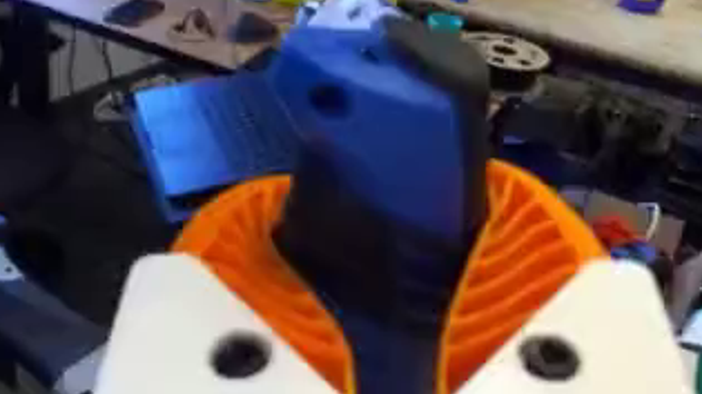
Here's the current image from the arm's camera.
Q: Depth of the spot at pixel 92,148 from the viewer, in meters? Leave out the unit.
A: 2.76
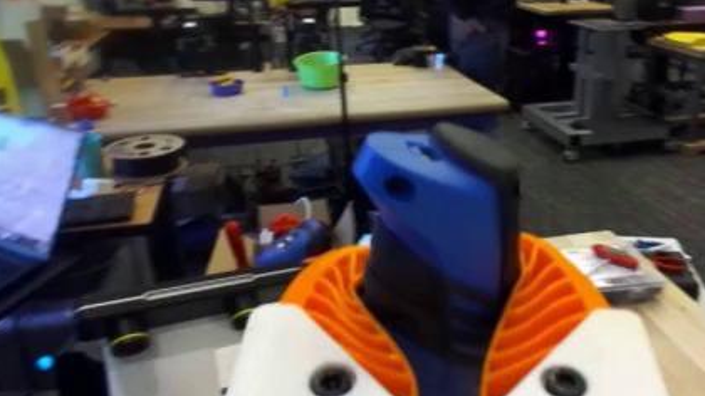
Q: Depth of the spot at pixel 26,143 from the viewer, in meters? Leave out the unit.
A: 1.12
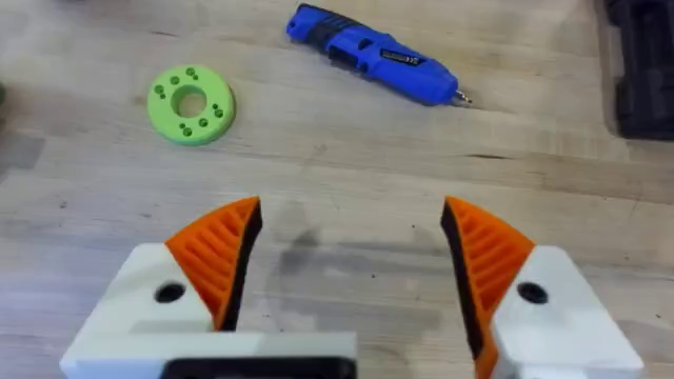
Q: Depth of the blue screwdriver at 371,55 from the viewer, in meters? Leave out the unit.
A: 0.43
